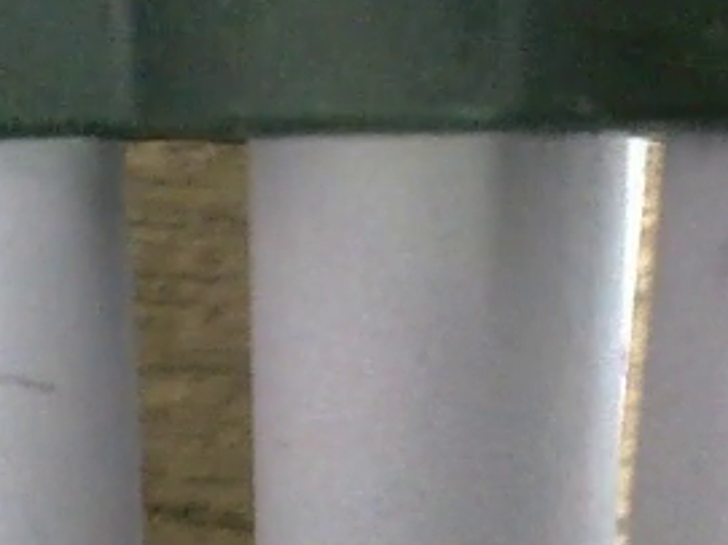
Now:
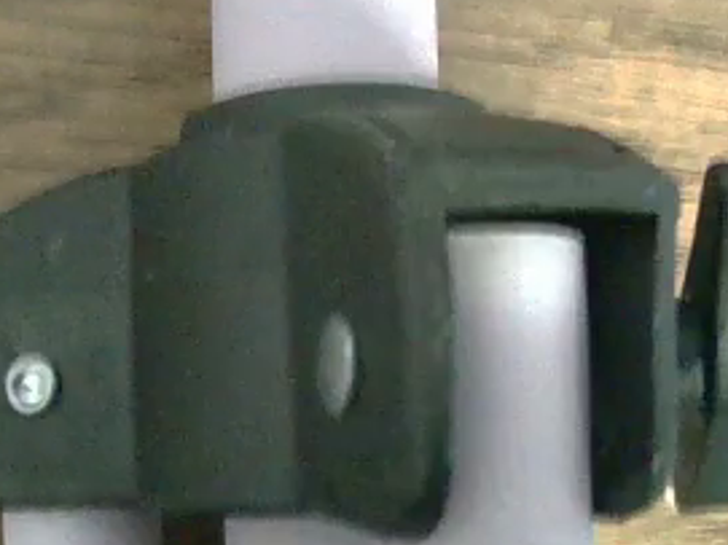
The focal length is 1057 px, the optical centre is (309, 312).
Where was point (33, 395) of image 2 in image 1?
moved
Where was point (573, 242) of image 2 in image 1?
out of view
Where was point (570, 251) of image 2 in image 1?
out of view
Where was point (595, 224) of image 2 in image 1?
out of view
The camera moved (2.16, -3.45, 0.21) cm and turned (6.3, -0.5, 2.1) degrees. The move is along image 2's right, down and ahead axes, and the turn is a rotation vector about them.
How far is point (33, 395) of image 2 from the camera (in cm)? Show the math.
Same point in image 1: it moved, so can't triangulate
Estimated depth ~ 7.6 cm
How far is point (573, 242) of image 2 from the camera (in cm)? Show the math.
Same point in image 1: out of view, so can't triangulate
Estimated depth ~ 7.1 cm
